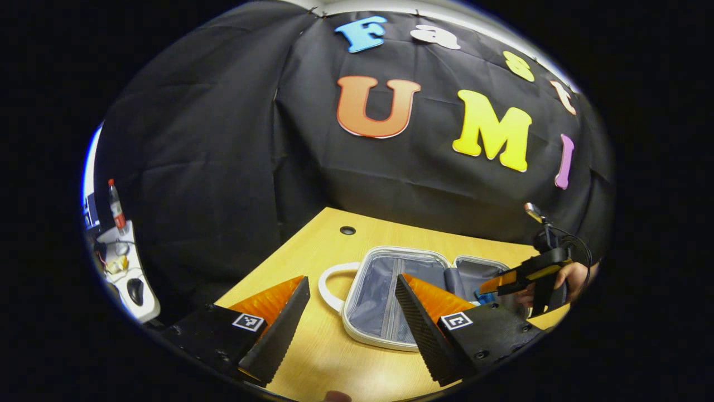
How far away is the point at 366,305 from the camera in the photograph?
0.781 feet

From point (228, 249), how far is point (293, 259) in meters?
0.423

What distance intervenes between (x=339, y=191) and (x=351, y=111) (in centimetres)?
34.7

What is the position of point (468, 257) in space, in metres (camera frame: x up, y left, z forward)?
(-0.158, -0.289, 0.371)

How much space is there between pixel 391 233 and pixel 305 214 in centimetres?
38.8

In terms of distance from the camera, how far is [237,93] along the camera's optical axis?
0.390 m

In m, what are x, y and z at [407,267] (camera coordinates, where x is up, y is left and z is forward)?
(-0.152, -0.106, 0.333)

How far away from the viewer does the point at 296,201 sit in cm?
73.3

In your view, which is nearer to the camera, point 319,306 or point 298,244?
point 319,306

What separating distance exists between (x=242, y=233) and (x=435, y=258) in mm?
684

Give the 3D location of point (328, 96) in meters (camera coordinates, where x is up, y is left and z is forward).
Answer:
(0.461, 0.105, 0.557)

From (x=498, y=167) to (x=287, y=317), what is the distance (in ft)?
2.371

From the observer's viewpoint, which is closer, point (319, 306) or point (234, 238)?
point (319, 306)

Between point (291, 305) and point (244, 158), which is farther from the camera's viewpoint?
point (244, 158)

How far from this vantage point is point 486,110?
41.2 cm

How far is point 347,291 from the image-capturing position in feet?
1.001

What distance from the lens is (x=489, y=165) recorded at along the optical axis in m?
0.488

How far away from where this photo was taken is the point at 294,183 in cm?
70.4

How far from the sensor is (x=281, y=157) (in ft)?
2.134

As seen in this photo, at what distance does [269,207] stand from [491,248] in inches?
35.62

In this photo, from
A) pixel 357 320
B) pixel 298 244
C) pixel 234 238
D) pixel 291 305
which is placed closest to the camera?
pixel 291 305

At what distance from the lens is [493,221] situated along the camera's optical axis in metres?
0.556

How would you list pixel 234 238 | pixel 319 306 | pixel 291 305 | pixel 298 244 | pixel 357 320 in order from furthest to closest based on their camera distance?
pixel 234 238 > pixel 298 244 > pixel 319 306 > pixel 357 320 > pixel 291 305
